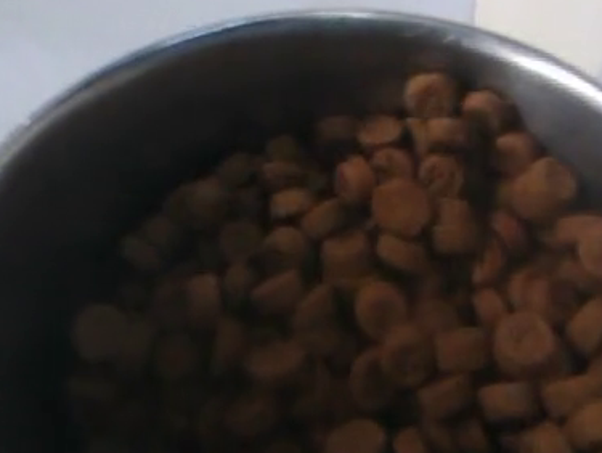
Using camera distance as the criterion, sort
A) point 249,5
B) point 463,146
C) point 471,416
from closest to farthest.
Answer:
point 471,416, point 463,146, point 249,5

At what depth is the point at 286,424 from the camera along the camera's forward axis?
0.075 metres

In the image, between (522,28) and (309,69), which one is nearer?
(309,69)

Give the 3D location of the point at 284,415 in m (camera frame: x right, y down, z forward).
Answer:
(-0.001, 0.017, 0.076)

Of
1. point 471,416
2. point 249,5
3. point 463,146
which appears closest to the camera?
point 471,416

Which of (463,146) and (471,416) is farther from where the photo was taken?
(463,146)

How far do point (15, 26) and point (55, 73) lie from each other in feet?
0.090

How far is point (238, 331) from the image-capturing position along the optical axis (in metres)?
0.090

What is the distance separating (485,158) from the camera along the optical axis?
0.099 m

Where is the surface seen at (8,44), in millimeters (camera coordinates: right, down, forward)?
(-136, -86, 373)

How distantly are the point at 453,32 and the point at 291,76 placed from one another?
0.85 inches

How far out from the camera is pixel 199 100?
3.95 inches

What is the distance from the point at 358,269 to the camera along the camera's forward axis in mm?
94

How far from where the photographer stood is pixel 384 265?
9.5 cm

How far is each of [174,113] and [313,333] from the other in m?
0.033

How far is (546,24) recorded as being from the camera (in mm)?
429

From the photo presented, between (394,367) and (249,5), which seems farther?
(249,5)

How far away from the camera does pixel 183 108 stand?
3.94 inches

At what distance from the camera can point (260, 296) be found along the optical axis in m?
0.092

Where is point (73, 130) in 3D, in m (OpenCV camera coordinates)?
(-0.026, -0.011, 0.093)

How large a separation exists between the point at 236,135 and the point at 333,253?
0.022m
